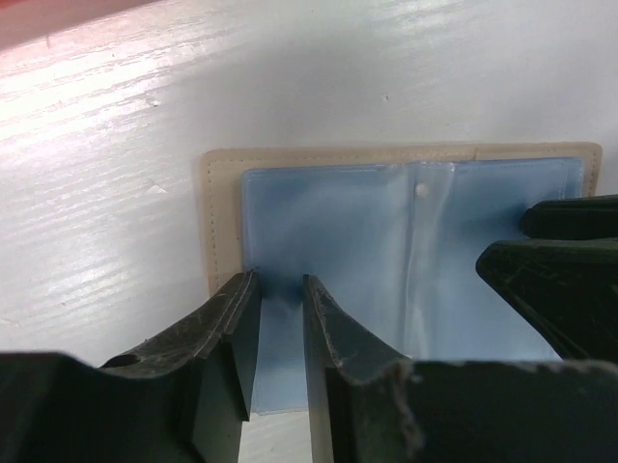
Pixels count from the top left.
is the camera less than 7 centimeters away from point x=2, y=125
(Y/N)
N
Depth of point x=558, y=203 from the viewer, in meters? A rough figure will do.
0.16 meters
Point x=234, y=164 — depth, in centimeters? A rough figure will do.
14 centimeters
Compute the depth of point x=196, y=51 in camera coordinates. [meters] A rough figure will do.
0.13 meters
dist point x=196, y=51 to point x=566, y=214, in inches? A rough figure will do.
6 inches
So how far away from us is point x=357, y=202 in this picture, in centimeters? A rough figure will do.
15 centimeters
